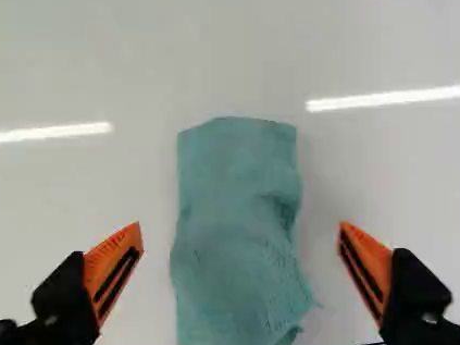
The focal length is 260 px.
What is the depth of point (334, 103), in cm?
30.8
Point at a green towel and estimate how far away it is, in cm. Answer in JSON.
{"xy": [239, 283], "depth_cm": 22.3}
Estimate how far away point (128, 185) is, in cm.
29.9
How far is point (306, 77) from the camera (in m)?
0.315
